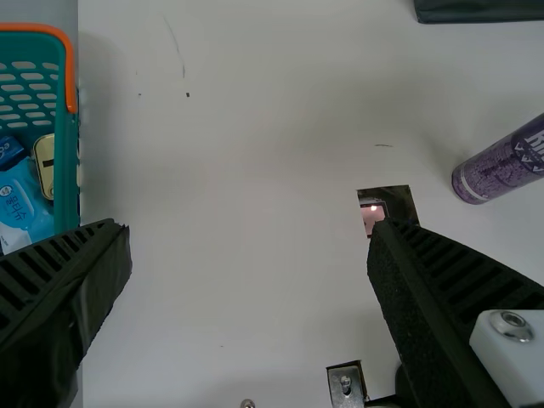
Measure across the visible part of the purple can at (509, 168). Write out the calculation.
Actual size ≈ 5.2 cm
Edges: (494, 144), (520, 186)
Size in the image = sqrt((520 - 494)^2 + (186 - 144)^2) = 49 px
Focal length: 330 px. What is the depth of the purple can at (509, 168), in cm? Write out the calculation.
Distance = focal length * actual size / size in the image = 330 * 5.2 / 49 = 35.0 cm
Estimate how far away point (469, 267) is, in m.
0.085
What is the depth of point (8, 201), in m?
0.425
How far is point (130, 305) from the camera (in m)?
0.334
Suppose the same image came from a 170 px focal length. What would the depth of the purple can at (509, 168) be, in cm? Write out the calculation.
Distance = focal length * actual size / size in the image = 170 * 5.2 / 49 = 18.0 cm
